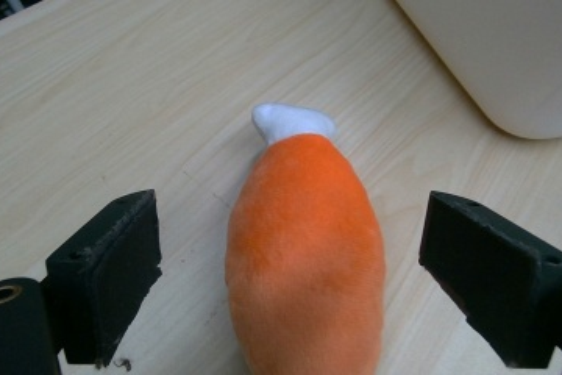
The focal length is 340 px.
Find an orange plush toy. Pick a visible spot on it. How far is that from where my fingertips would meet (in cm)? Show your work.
Where the fingertips would meet: at (289, 210), depth: about 11.4 cm
Orange plush toy: at (305, 252), depth: about 14.0 cm
Ahead = object depth - fingertip depth = 14.0 - 11.4 = 2.6 cm
Right of the fingertips: about 0.9 cm
Down from the fingertips: about 1.9 cm
Straight-line distance = sqrt(ahead^2 + right^2 + down^2) = sqrt(2.6^2 + 0.9^2 + 1.9^2) = 3.3 cm
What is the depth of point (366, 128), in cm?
23.6
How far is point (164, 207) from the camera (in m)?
0.206
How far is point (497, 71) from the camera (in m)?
0.214
